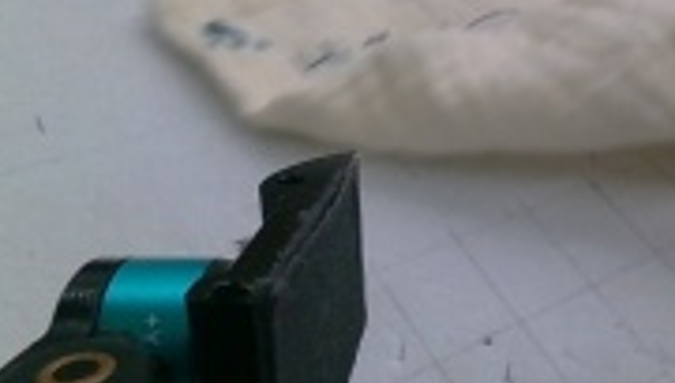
Would point column 564, row 279 be farther from the viewpoint than point column 129, row 39? Write 1 for yes and 0 for no.
0
What's the camera's distance to point column 271, row 65? Reply in plain English.
Somewhere near 210 millimeters.
Depth estimate for point column 478, row 313, please. Reply in plain English.
163 millimeters from the camera.
Can you tell if point column 545, row 298 is more than 120 millimeters away from the camera? Write 1 for yes and 0 for no.
1
